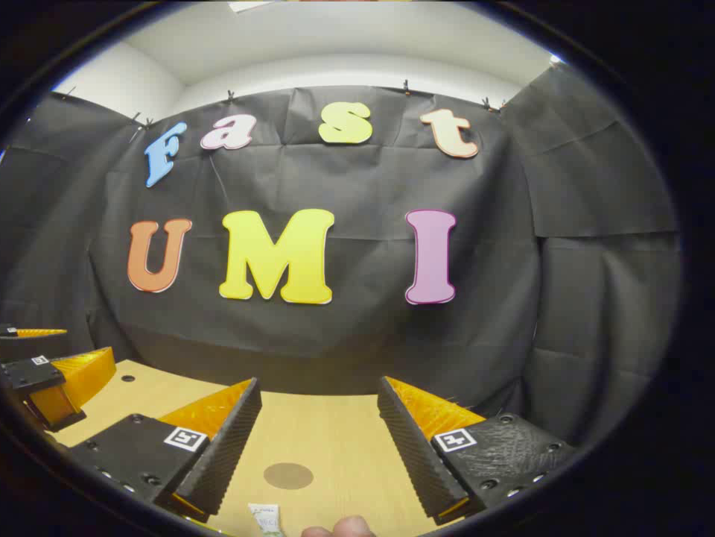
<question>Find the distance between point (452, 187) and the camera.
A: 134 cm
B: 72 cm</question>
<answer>B</answer>
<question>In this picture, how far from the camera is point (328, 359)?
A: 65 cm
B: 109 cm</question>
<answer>A</answer>
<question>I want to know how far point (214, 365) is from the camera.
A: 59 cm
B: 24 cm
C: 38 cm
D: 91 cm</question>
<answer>A</answer>
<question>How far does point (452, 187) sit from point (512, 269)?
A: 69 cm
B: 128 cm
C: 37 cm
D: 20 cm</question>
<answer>C</answer>
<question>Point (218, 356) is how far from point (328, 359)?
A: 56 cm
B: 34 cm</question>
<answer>B</answer>
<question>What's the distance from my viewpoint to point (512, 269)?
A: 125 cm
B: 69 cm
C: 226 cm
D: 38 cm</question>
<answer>B</answer>
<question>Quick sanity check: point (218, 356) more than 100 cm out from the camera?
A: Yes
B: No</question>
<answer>B</answer>
